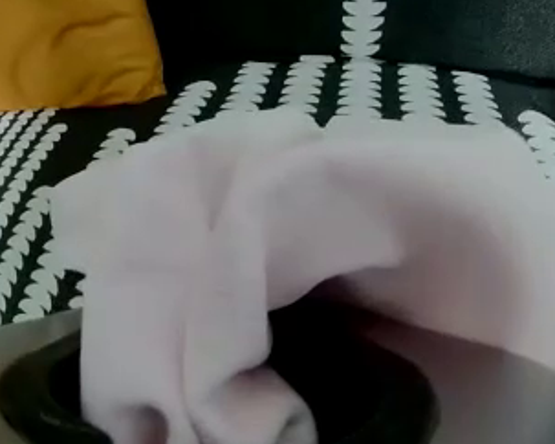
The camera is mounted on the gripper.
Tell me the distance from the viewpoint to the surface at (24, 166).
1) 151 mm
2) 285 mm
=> 2) 285 mm
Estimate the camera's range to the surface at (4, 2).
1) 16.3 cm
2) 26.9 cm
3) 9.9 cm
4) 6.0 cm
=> 1) 16.3 cm
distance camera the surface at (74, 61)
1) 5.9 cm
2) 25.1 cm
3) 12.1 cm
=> 2) 25.1 cm
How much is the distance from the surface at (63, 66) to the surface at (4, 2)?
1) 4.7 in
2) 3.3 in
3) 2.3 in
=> 1) 4.7 in
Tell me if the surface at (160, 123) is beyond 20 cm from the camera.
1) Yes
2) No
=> 1) Yes
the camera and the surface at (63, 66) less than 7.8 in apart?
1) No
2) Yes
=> 1) No
